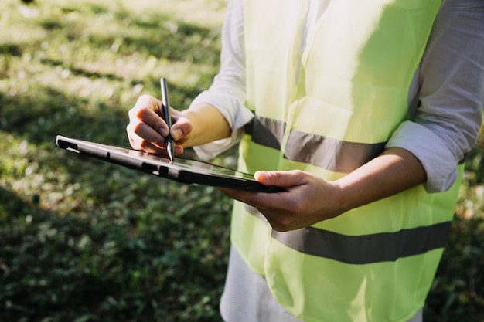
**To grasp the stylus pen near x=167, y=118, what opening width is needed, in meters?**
0.008 meters

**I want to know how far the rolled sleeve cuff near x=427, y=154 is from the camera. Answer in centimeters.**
94.9 centimeters

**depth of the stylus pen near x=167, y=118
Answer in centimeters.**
101.1 centimeters

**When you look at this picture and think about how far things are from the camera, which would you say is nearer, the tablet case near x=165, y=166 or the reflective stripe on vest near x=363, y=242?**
The tablet case

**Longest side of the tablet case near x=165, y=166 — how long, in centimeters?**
25.0 centimeters

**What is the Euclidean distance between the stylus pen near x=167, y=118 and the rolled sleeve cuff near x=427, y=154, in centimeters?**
33.3 centimeters

